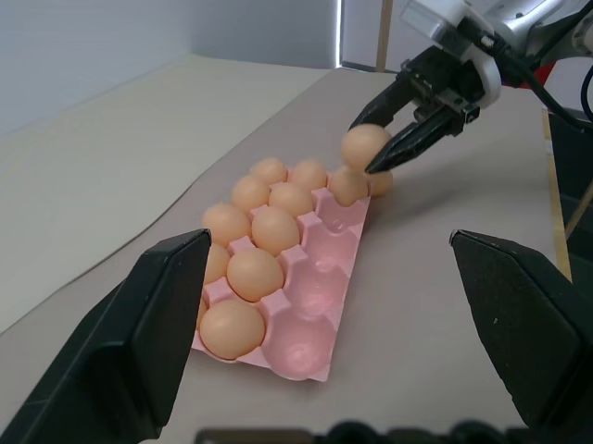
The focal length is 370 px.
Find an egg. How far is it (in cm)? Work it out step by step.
Location: (232, 326)
Edge pixels: (202, 342), (259, 314)
Size in the image = √((259 - 202)² + (342 - 314)²) = 64 px
True size ≈ 4.0 cm
Depth = focal length × true size / size in the image = 370 × 4.0 / 64 = 23.1 cm
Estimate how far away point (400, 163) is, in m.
0.290
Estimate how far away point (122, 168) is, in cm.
47.0
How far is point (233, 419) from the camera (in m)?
0.221
